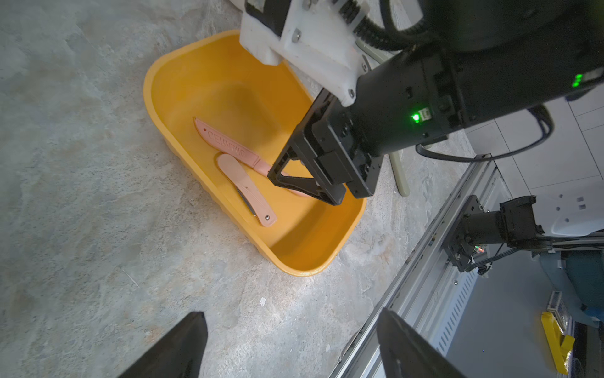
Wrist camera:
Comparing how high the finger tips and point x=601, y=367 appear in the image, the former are higher.
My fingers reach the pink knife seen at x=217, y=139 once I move 91mm left, 32mm up and 190mm forward.
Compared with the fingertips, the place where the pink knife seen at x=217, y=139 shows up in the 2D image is higher.
